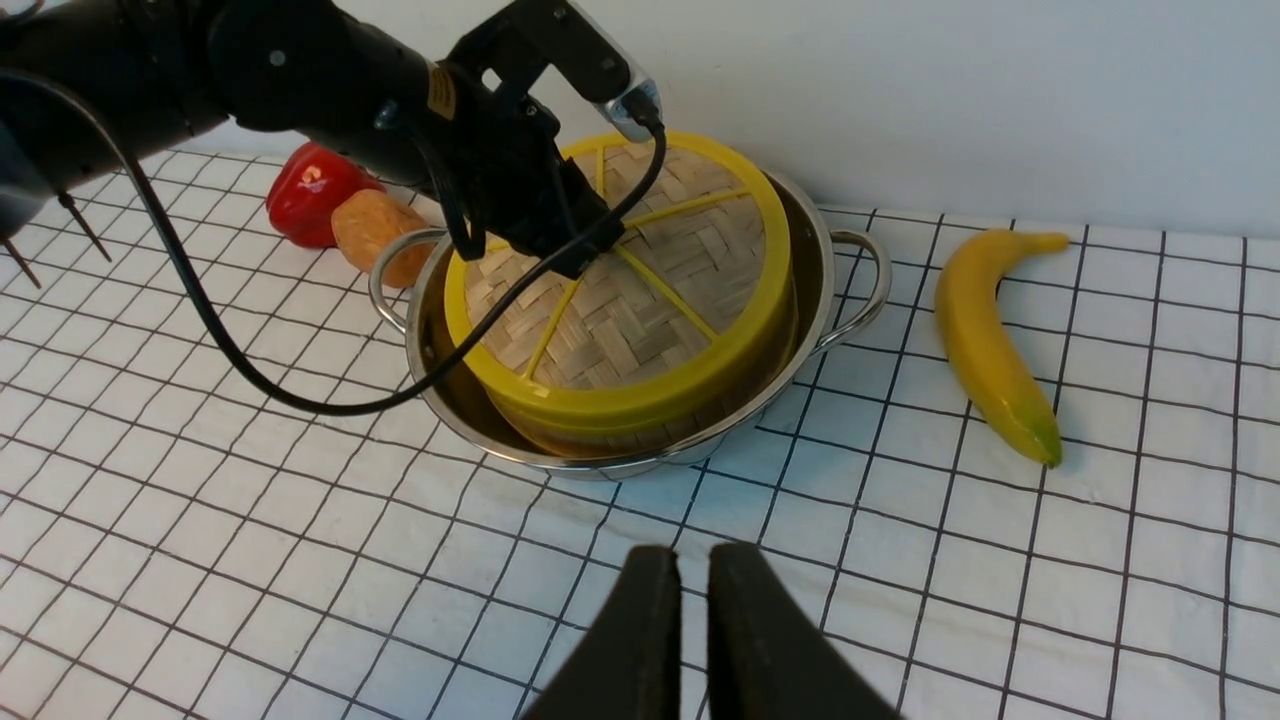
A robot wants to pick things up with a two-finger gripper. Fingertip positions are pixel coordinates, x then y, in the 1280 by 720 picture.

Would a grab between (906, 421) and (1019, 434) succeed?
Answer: No

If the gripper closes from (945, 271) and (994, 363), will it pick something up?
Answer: No

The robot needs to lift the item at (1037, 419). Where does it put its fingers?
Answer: [[917, 332], [1023, 339]]

